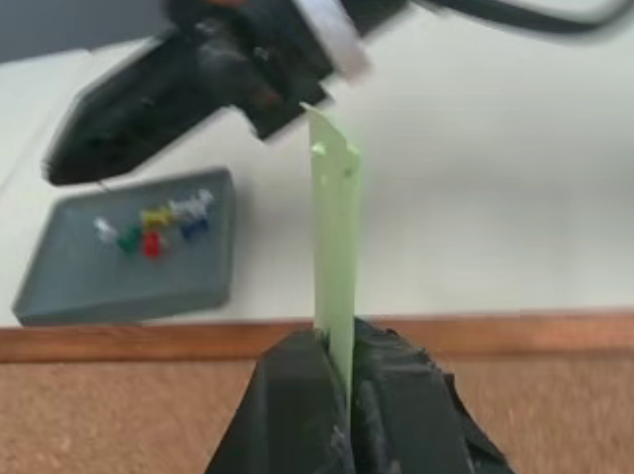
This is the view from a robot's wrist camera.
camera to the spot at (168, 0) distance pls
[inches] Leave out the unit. 9.8
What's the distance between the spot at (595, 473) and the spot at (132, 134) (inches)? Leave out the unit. 7.3
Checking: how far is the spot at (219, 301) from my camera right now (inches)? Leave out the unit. 11.7
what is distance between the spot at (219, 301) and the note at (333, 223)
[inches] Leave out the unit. 8.4
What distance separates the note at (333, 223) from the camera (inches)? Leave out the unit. 3.5
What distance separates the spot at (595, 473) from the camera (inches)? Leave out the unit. 8.0
